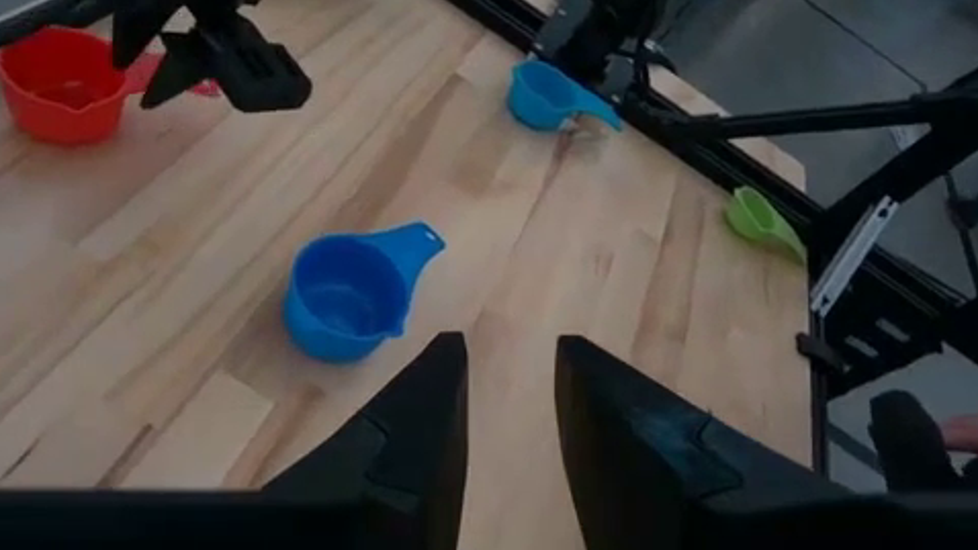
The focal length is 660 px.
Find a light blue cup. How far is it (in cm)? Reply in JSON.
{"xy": [549, 99], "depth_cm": 71.5}
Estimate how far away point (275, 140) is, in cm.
54.3
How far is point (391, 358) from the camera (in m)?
0.474
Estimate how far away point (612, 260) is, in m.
0.641
